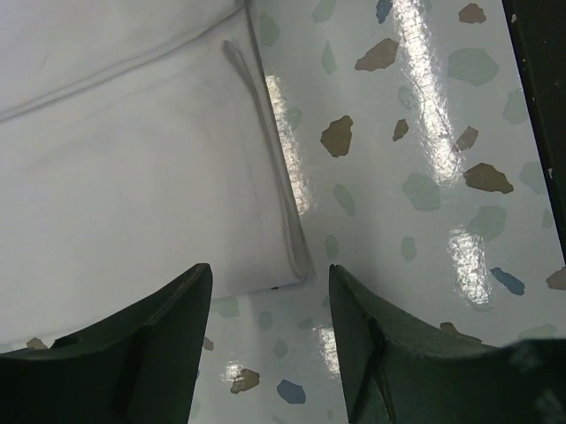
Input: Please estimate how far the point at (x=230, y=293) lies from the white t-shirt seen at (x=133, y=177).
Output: About 8.6 centimetres
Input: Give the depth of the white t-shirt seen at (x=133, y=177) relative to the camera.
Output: About 19.4 centimetres
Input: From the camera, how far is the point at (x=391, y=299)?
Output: About 16.4 centimetres
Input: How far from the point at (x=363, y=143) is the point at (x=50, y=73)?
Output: About 18.9 centimetres
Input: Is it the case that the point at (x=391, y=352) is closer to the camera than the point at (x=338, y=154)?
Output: Yes
